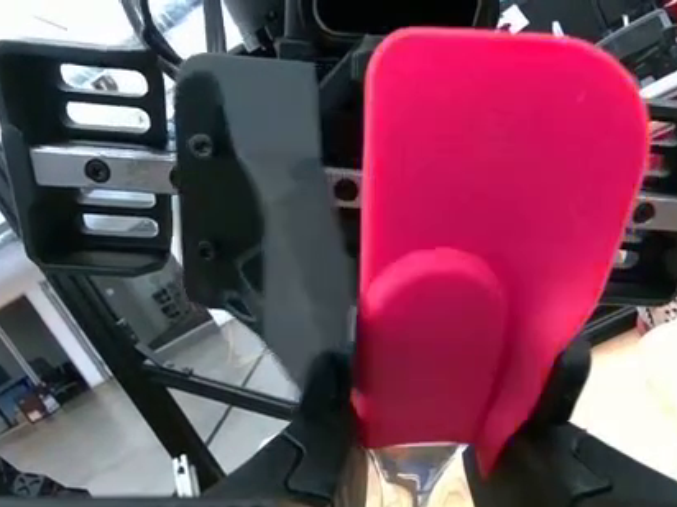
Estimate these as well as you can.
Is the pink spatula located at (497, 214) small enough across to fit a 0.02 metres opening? No.
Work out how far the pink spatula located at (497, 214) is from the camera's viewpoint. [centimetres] 6.5 centimetres.
